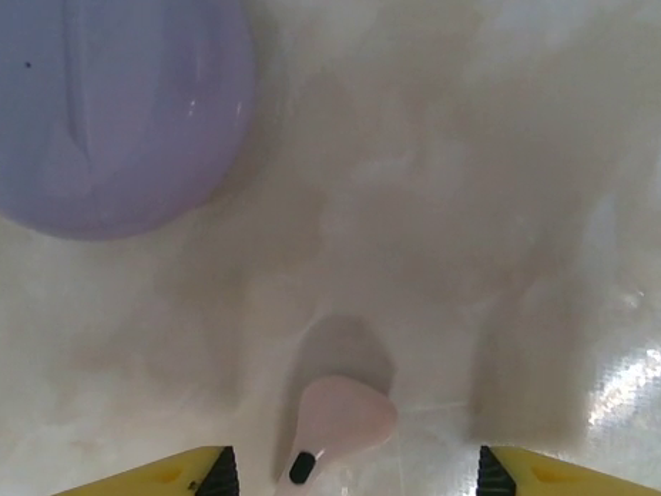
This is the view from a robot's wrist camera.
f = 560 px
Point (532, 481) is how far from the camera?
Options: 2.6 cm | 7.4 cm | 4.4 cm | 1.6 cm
7.4 cm
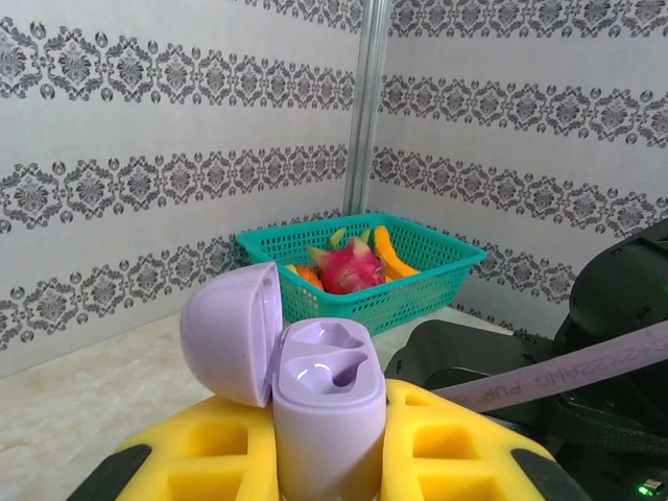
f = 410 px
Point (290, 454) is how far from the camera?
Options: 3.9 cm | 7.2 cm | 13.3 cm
7.2 cm
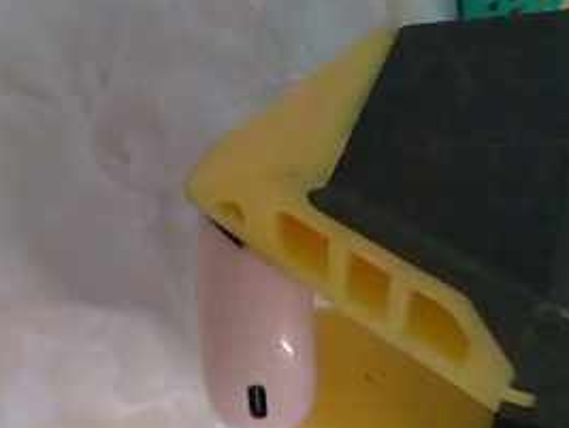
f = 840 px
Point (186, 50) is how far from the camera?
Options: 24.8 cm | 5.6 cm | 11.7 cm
24.8 cm
